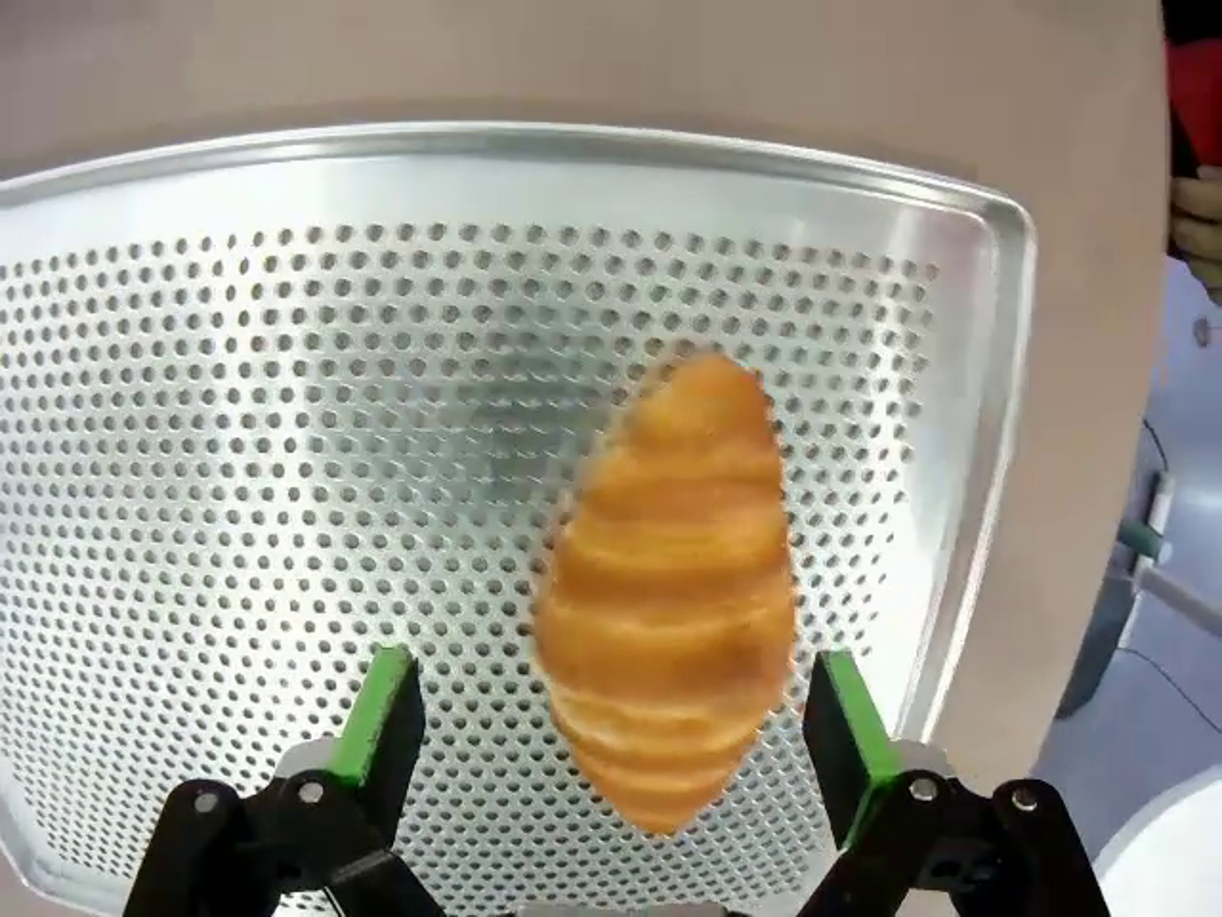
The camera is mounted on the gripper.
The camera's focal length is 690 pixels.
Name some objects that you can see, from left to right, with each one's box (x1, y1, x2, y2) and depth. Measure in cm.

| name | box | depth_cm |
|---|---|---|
| perforated metal tray | [0, 124, 1035, 915] | 17.1 |
| golden brown croissant | [535, 355, 794, 833] | 15.5 |

